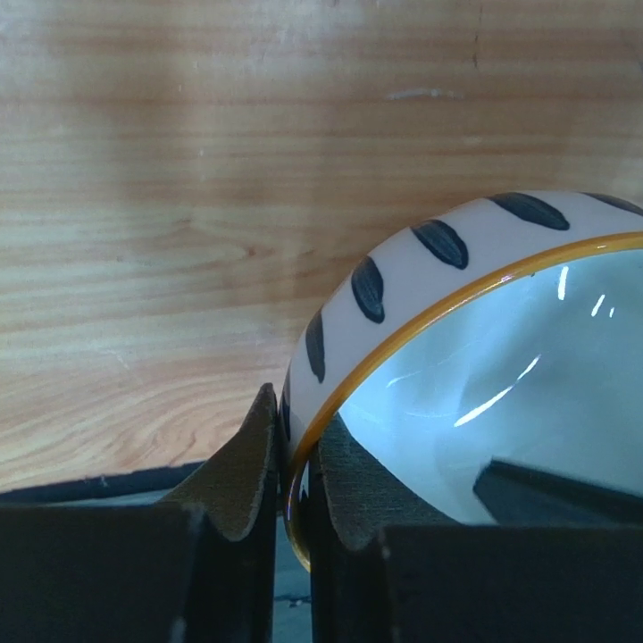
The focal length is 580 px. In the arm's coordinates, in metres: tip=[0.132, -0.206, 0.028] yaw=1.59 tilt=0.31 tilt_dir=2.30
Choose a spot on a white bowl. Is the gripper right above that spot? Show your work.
White bowl: pixel (553, 375)
Spot straight below the gripper: (278, 344)
Offset right in the picture ≈ 0.076 m
Offset up in the picture ≈ -0.006 m
Picture right, in the arm's axes = (cos(yaw), sin(yaw)) = (cos(1.59), sin(1.59)) = (-0.019, 1.000)
Picture up, in the arm's axes = (-sin(yaw), cos(yaw)) = (-1.000, -0.019)
Move = offset right × picture right + offset up × picture up = 0.076 × (-0.019, 1.000) + (-0.006) × (-1.000, -0.019) = (0.005, 0.076) m
Goal = tip + move = (0.132, -0.206) + (0.005, 0.076) = (0.137, -0.130) m
Distance to move = √(0.005² + 0.076²) = 0.076 m
Lined up (within 0.02 m)? 0.076 ≥ 0.02, so no
